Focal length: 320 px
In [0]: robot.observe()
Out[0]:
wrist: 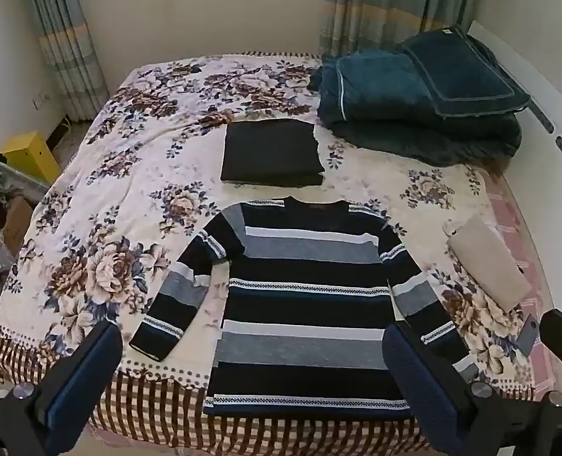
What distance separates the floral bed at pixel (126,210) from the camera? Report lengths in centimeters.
91.6 centimeters.

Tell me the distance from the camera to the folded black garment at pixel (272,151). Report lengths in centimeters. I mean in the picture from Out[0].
97.0 centimeters.

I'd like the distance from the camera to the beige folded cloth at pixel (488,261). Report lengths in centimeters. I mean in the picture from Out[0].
85.0 centimeters.

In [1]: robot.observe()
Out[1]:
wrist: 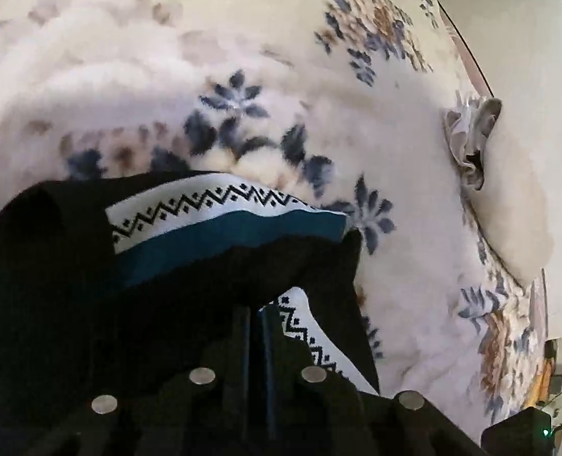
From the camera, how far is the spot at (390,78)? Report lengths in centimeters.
27.7 centimeters.

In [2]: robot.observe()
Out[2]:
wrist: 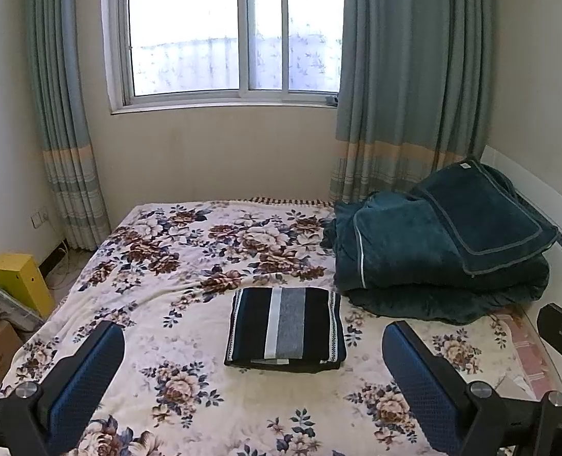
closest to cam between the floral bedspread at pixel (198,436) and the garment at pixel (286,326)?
The floral bedspread.

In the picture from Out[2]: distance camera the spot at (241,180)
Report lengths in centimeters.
186.3 centimeters.

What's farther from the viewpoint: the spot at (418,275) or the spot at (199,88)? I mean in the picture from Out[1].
The spot at (418,275).

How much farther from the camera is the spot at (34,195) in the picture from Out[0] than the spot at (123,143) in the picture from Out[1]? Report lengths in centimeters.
126.8 centimeters.

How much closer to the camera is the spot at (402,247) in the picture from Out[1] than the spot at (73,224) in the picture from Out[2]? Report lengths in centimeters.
165.4 centimeters.

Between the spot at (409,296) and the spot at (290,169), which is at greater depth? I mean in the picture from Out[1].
The spot at (409,296).

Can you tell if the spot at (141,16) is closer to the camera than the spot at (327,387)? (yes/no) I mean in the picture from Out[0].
No.

